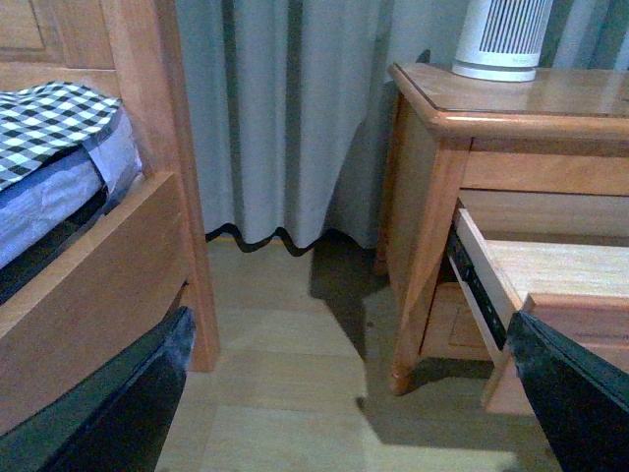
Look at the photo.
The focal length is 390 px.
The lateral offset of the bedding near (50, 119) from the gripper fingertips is 25.6 centimeters to the left.
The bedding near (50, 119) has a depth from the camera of 36.6 centimeters.
